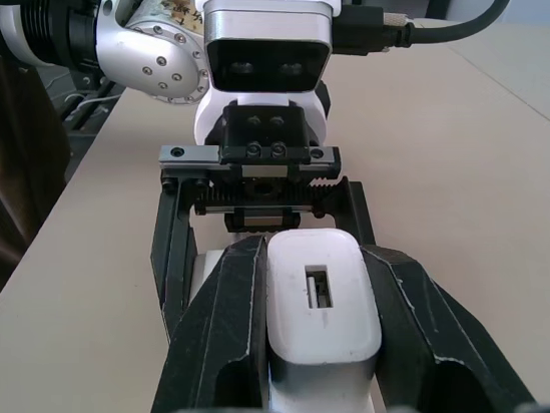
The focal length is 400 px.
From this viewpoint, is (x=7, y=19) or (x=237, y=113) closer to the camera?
(x=237, y=113)

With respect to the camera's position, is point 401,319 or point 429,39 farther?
point 429,39

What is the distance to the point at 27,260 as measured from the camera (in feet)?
0.658

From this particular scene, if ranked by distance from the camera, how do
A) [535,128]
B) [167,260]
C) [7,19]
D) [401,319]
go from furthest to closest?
[535,128], [7,19], [167,260], [401,319]

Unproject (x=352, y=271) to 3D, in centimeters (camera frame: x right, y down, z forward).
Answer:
(1.7, 1.4, 8.7)

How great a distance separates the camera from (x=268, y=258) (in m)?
0.091

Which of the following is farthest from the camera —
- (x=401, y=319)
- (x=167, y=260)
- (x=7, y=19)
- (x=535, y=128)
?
(x=535, y=128)

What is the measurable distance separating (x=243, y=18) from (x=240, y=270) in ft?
0.258

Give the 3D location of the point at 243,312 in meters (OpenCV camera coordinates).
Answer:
(-0.005, 0.018, 0.065)

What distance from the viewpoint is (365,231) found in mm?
152

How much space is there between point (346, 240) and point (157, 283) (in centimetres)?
7.2

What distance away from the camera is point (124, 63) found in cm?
22.8

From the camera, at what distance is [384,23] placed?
0.139 metres

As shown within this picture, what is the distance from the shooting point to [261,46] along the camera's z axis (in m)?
0.123

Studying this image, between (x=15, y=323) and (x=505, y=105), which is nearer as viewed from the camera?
(x=15, y=323)

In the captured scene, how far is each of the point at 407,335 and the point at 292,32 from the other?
9.3 centimetres

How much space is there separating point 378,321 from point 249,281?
0.087 ft

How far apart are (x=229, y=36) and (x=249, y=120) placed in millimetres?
49

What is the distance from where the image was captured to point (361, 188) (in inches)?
6.45

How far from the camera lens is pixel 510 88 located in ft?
1.341

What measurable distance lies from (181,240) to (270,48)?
7.3 centimetres

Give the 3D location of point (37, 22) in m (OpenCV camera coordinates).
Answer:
(-0.130, -0.101, 0.218)

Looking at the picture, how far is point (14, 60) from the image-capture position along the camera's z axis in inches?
9.52
